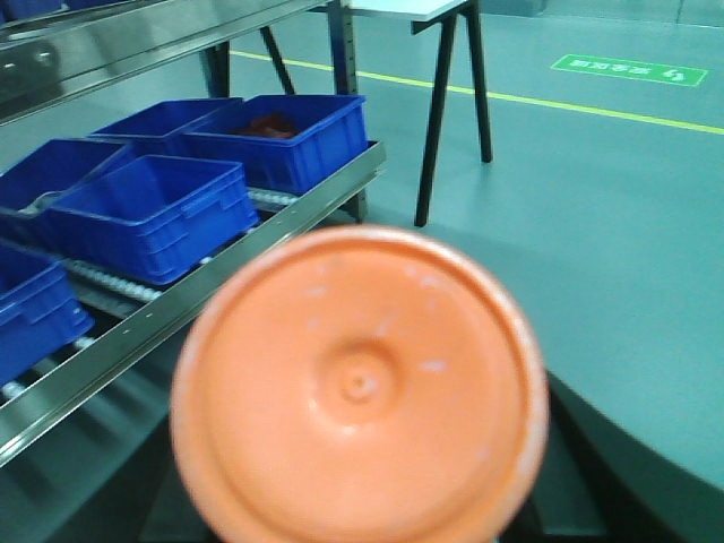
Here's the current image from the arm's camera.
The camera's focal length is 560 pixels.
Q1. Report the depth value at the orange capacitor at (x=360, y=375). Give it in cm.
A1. It's about 9 centimeters away.

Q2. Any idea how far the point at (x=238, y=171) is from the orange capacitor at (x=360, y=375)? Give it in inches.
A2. The distance is about 55 inches.

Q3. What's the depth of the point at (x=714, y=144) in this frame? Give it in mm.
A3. The camera is 2177 millimeters from the point at (x=714, y=144).

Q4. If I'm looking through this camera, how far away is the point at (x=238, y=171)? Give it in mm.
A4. That's 1425 millimeters.

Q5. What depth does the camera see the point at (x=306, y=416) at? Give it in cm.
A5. Maybe 9 centimeters.

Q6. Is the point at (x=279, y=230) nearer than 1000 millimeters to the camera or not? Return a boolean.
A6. false

